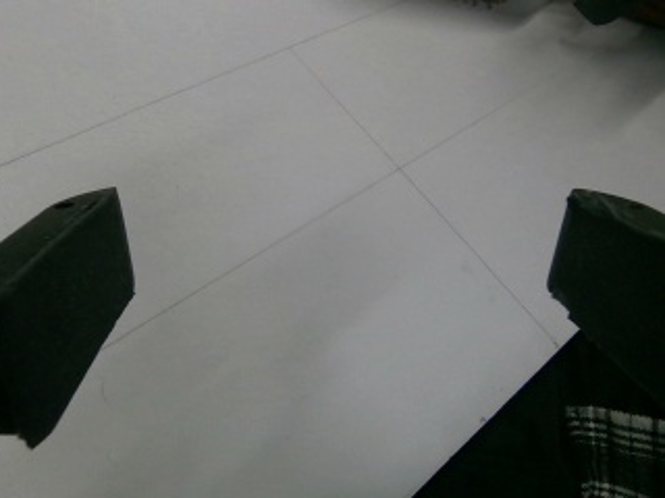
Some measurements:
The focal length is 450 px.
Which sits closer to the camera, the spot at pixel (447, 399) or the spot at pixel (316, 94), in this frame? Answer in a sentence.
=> The spot at pixel (447, 399) and the spot at pixel (316, 94) differ in depth, and the closer of them is the spot at pixel (447, 399).
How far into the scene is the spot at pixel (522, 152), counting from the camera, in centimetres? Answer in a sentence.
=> Looking through the camera, the spot at pixel (522, 152) is about 24.4 centimeters away.
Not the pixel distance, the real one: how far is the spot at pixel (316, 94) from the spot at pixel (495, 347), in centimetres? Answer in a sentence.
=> The Euclidean distance from the spot at pixel (316, 94) to the spot at pixel (495, 347) measures 15.0 centimeters.
